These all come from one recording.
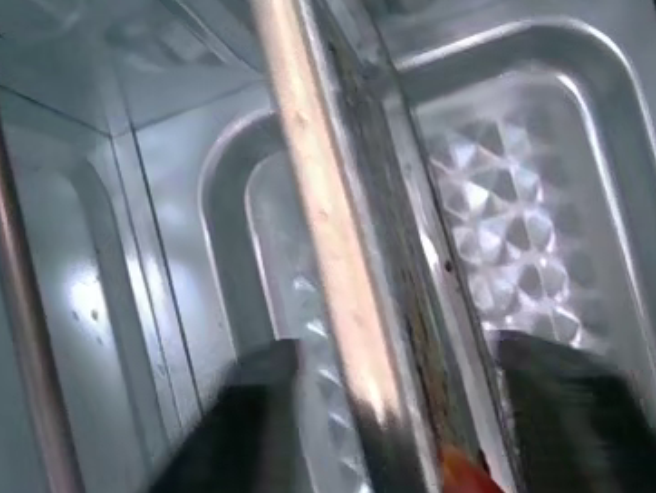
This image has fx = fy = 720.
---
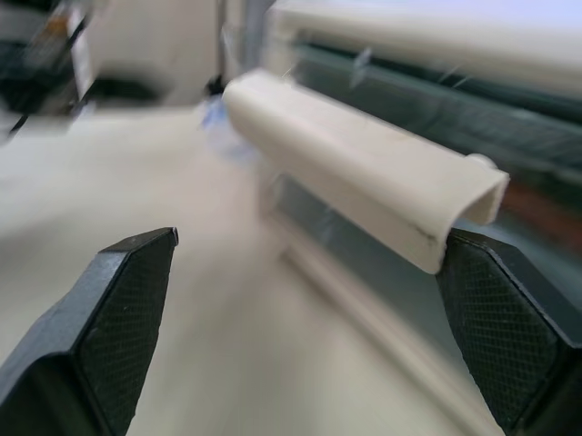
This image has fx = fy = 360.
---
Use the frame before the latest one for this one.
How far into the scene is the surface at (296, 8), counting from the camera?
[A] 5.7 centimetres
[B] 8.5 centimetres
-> [B] 8.5 centimetres
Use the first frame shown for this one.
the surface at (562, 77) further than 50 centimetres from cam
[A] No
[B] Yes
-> [A] No
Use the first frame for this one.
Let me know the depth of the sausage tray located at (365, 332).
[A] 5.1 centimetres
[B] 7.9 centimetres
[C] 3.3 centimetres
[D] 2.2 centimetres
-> [B] 7.9 centimetres
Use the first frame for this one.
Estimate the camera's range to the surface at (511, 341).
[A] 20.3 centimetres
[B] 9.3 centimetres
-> [B] 9.3 centimetres
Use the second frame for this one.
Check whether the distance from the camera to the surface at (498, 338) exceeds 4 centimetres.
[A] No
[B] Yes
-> [B] Yes
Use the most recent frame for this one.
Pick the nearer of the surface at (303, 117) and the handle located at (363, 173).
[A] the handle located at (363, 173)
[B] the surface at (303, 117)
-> [A] the handle located at (363, 173)
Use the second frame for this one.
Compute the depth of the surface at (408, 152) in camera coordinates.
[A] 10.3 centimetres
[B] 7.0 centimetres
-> [A] 10.3 centimetres
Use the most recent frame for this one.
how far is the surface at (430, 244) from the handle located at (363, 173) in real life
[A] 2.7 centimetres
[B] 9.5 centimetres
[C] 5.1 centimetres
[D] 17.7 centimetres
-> [A] 2.7 centimetres
